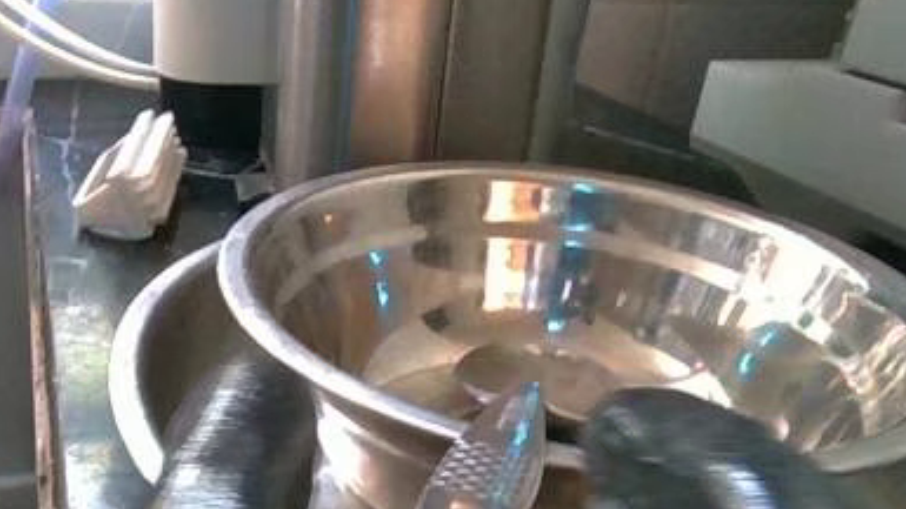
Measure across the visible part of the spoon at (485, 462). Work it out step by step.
Actual size ≈ 1.6 cm
Edges: (457, 441), (536, 501)
Size in the image = sqrt((536 - 457)^2 + (501 - 441)^2) = 99 px
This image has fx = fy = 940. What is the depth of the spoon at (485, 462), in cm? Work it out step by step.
Distance from the camera = focal length * actual size / size in the image = 940 * 1.6 / 99 = 15.2 cm
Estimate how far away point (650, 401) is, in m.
0.090
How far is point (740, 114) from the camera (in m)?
0.543
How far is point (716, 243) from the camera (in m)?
0.230
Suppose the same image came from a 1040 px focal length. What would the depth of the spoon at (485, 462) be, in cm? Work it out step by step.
Distance from the camera = focal length * actual size / size in the image = 1040 * 1.6 / 99 = 16.8 cm
